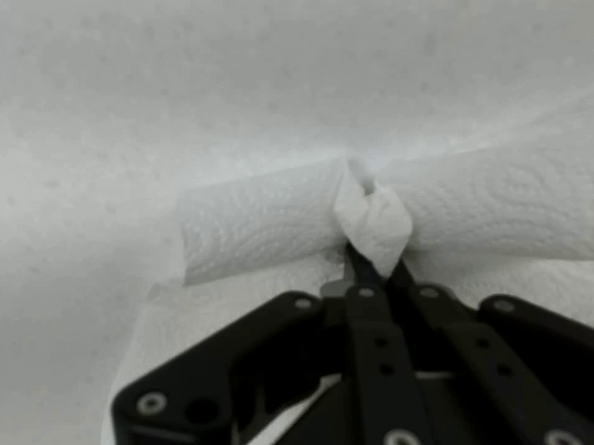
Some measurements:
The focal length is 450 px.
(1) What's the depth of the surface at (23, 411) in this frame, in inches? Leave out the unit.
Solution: 9.6
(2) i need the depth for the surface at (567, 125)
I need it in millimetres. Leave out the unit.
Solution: 151
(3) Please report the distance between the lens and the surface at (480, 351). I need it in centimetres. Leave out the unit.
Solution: 9.5
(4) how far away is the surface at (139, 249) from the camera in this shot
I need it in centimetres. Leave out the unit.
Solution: 18.2
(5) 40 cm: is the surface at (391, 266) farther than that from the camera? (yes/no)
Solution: No
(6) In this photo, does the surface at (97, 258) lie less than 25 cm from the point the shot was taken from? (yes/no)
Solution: Yes
